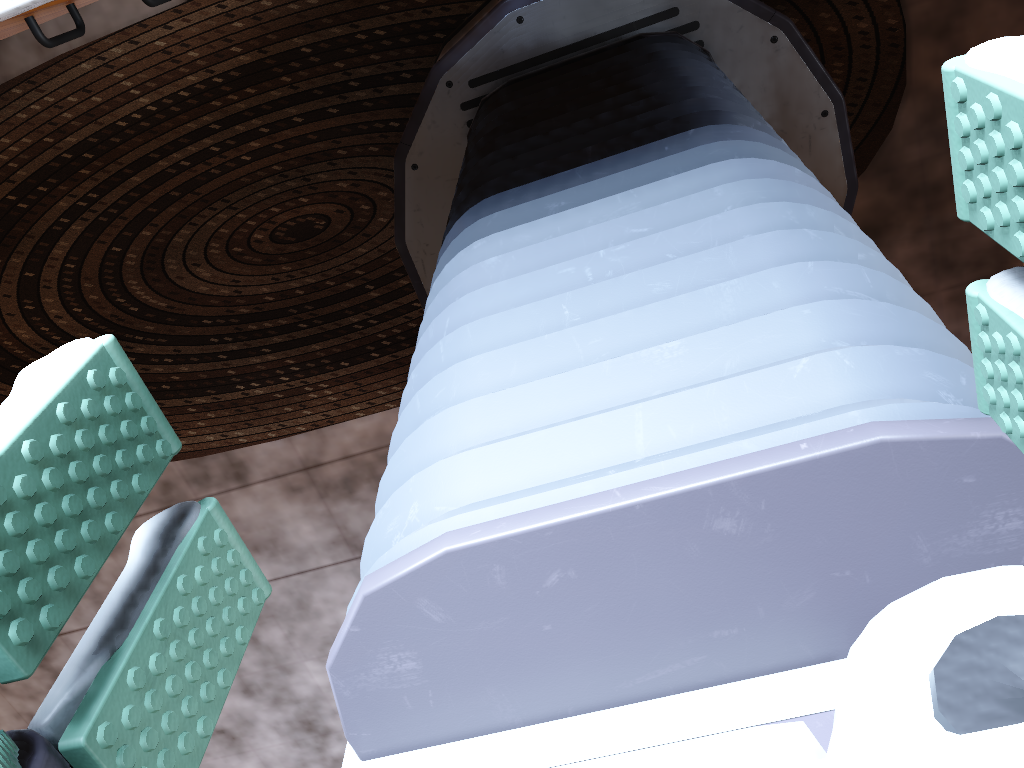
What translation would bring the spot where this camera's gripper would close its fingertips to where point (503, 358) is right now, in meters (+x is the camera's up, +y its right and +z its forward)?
(0.011, -0.010, 0.339)

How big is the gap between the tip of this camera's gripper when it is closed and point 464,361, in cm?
34.8

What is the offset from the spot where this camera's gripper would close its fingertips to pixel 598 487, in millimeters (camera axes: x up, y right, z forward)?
(-42, 28, 216)

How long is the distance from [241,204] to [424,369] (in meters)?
1.028

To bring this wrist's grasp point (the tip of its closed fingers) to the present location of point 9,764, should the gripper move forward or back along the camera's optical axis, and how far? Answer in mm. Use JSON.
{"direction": "back", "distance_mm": 59}

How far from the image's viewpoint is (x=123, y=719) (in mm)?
109

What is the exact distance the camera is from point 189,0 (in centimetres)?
128.8

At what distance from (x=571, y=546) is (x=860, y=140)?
1.218m

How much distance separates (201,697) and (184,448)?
5.422 feet

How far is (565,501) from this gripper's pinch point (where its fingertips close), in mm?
215

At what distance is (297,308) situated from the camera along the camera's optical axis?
1527 mm

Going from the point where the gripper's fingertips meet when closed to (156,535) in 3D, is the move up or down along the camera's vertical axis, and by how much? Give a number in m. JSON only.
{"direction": "down", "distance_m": 0.025}

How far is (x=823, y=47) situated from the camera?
129.7 cm

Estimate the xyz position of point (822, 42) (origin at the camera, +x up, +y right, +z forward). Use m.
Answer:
(0.487, 0.443, 1.293)

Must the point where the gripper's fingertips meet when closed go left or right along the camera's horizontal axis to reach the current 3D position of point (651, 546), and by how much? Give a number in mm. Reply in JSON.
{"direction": "right", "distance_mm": 46}

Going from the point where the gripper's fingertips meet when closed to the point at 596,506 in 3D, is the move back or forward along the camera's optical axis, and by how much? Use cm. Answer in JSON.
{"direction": "forward", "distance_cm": 20.0}

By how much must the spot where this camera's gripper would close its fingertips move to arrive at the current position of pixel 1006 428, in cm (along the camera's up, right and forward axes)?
(-0.8, 6.0, -0.9)

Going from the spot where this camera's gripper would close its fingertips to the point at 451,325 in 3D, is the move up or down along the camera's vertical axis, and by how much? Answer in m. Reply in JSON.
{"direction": "up", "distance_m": 0.033}

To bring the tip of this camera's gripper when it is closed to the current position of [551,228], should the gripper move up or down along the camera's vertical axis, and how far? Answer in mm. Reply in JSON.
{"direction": "up", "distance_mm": 103}

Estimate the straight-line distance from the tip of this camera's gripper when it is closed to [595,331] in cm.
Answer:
33.3
